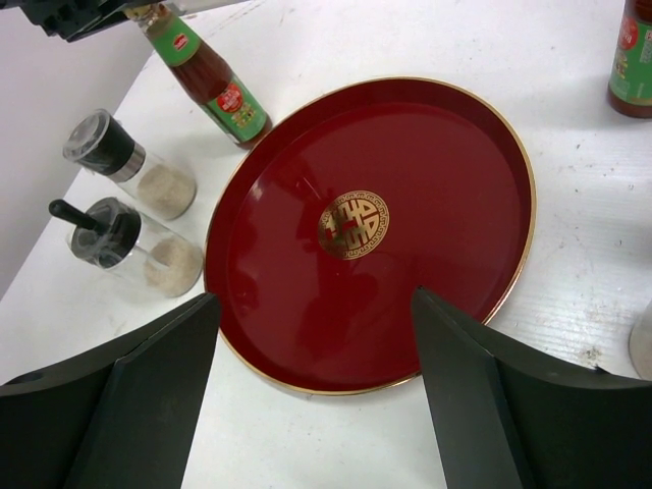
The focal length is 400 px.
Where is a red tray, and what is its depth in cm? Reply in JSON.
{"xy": [392, 187], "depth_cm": 36.6}
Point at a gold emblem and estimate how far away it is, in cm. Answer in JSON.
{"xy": [354, 224], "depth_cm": 36.7}
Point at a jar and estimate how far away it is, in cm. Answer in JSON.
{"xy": [98, 145], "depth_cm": 38.1}
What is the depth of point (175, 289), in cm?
41.7
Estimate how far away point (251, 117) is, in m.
0.45
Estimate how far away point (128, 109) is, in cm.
66.5
